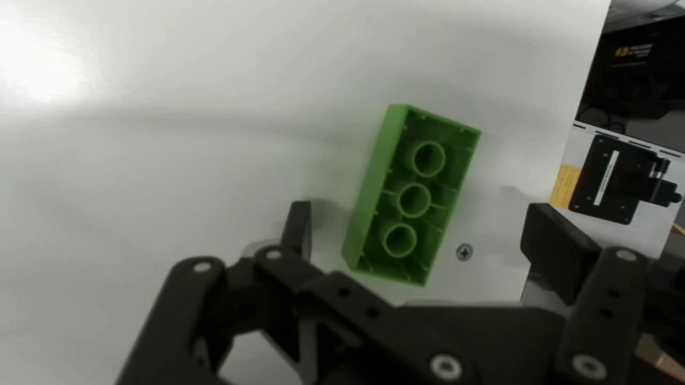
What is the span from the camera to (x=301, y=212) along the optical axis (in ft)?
0.468

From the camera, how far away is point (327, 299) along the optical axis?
0.087 m

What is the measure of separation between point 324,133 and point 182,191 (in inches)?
2.31

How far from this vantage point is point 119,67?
0.135 metres

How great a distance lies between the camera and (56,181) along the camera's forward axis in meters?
0.138

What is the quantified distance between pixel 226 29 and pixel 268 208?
68 mm

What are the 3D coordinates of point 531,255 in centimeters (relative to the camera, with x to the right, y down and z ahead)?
(7.4, 2.4, 15.4)

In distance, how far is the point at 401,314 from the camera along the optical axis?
0.273ft

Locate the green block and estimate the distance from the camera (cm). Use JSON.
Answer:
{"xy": [415, 198], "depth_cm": 16.2}

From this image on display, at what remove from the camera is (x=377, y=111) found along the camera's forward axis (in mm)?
158

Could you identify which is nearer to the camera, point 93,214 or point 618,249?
point 618,249

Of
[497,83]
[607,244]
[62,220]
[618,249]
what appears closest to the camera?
[618,249]

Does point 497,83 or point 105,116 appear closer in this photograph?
point 105,116

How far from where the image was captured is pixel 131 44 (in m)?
0.134

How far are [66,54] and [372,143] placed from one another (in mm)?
111

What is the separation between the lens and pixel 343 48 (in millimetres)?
150

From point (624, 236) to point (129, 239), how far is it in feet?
2.780

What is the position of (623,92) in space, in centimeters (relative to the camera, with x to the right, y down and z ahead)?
(62.0, -22.8, 87.3)
